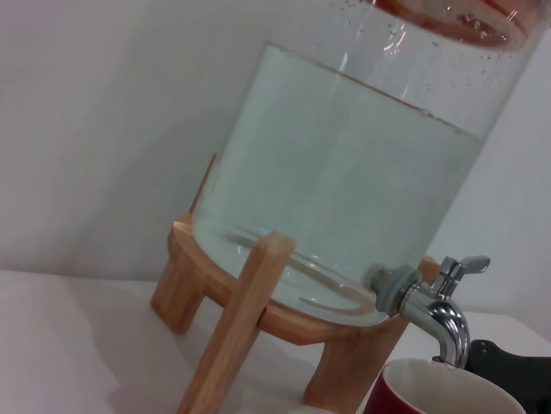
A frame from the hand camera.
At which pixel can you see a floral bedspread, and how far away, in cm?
I'd need a view that shows the floral bedspread, and this one doesn't.
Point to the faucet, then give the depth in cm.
[434, 304], 29.0 centimetres
